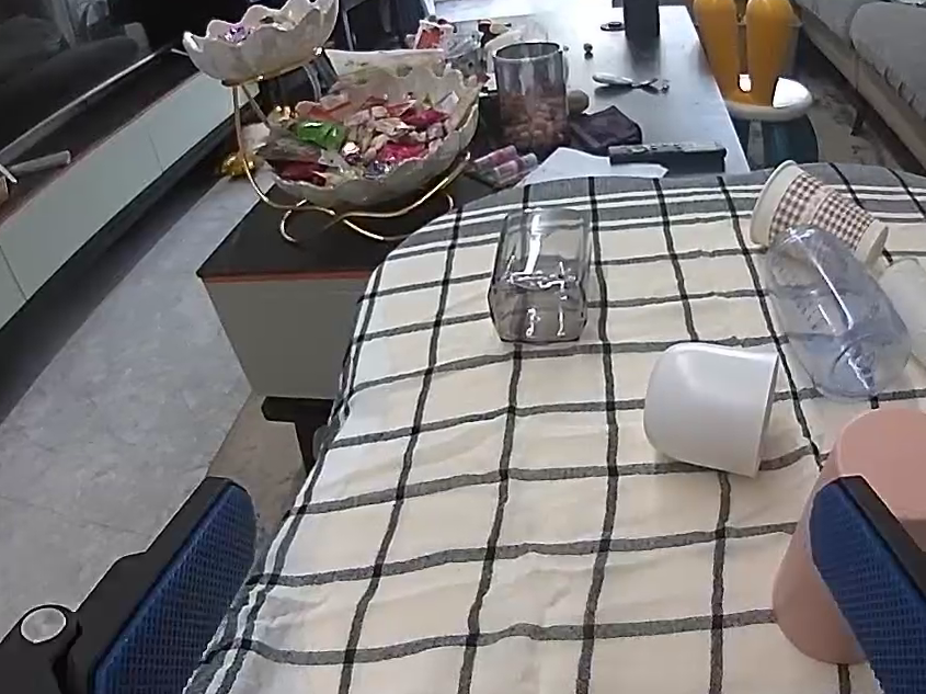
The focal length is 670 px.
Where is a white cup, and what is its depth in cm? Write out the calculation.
Pixel: (711, 409)
Edges: (696, 465), (718, 345)
Span in pixels = √((718 - 696)² + (465 - 345)²) = 122 px
Actual span ≈ 6.3 cm
Distance = focal length · actual span / span in pixels = 670 · 6.3 / 122 = 34.6 cm
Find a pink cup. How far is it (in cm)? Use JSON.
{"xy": [910, 465], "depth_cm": 21.6}
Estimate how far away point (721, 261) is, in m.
0.518
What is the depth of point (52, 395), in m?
1.252
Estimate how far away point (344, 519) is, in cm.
35.4
